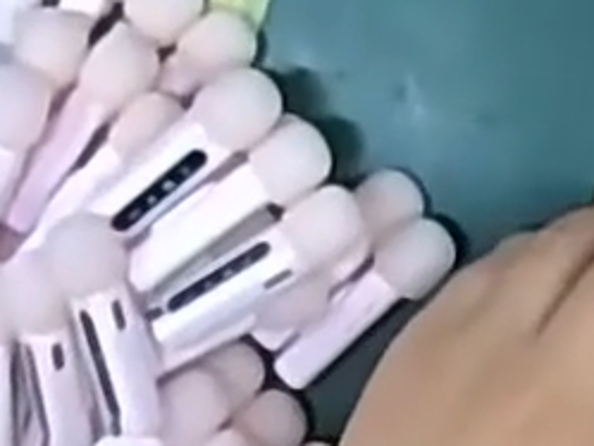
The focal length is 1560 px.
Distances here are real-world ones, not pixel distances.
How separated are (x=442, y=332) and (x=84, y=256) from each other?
99 millimetres

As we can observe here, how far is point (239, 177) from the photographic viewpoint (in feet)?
1.400

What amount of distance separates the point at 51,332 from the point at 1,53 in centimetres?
7.8

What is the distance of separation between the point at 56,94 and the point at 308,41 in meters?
0.076

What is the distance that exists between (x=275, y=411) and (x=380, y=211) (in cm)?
6.8

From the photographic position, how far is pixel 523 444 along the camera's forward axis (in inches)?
14.99

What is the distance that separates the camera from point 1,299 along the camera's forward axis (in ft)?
1.446

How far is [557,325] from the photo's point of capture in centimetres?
39.1

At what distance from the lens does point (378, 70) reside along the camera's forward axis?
0.463 m

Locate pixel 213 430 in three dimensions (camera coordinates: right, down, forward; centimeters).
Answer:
(-2.3, 5.9, 45.1)

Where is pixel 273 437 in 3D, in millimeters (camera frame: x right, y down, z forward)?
(-7, 62, 462)

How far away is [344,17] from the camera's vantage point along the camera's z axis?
0.463m

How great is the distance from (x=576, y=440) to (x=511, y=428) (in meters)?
0.016

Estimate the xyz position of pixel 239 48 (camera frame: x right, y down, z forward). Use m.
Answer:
(-0.017, -0.051, 0.455)

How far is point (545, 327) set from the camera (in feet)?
1.287

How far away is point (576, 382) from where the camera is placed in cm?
38.5

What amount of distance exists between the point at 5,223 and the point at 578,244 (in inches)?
6.36

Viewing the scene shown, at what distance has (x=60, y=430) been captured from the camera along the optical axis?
17.98 inches
